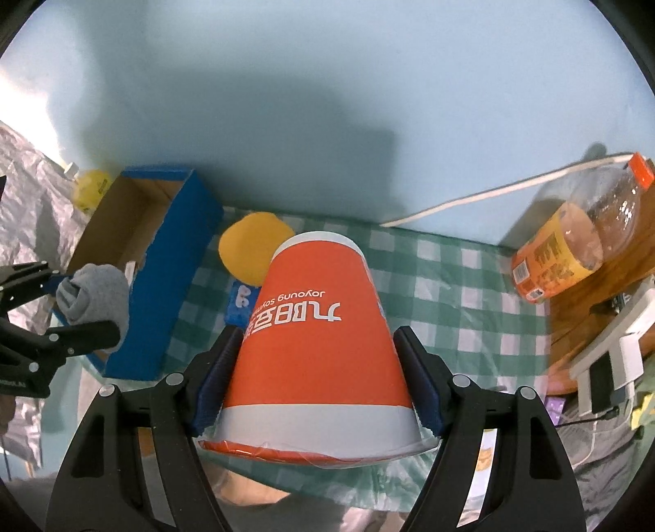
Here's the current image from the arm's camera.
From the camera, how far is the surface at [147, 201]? Roughly 42.0 centimeters.
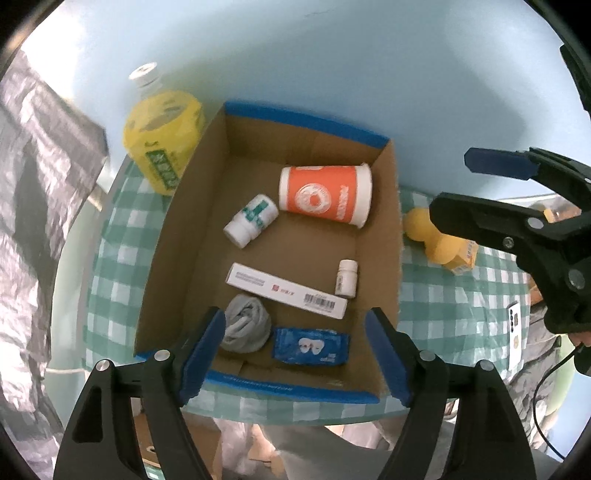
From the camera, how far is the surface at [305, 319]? Roughly 27.2 centimeters.
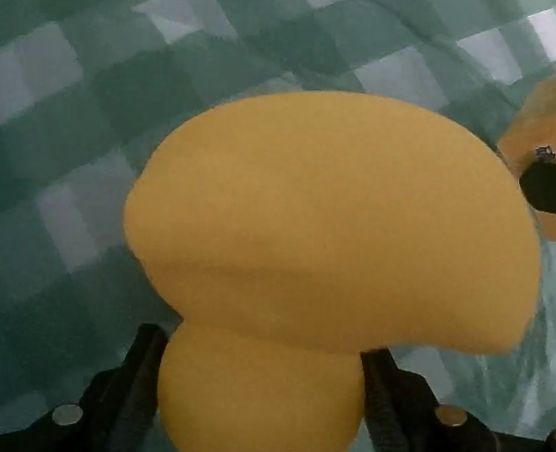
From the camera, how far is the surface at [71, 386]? Roughly 12.4 centimeters.
